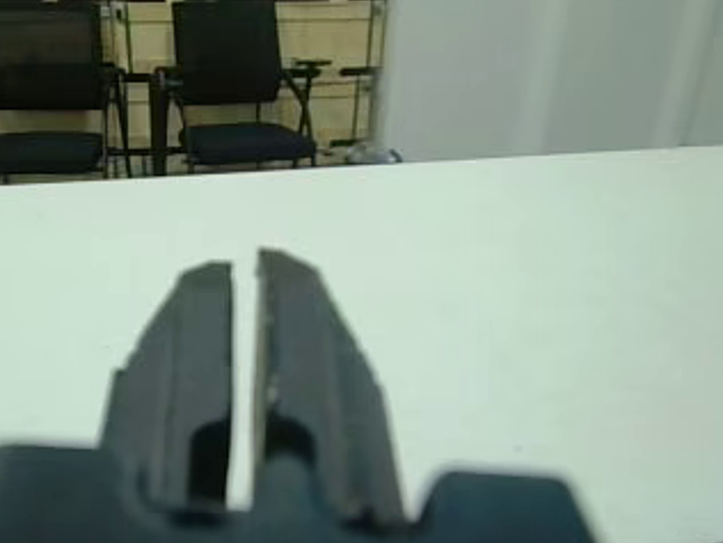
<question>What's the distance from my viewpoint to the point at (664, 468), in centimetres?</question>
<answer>26.6cm</answer>
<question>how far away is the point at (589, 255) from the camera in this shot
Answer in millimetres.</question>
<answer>481mm</answer>
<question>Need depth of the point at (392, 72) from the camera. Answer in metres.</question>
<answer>2.732m</answer>
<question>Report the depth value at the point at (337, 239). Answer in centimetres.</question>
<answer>48.4cm</answer>
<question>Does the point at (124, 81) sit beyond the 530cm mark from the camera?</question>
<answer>nope</answer>
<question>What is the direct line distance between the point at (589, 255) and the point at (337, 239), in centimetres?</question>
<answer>16.4cm</answer>
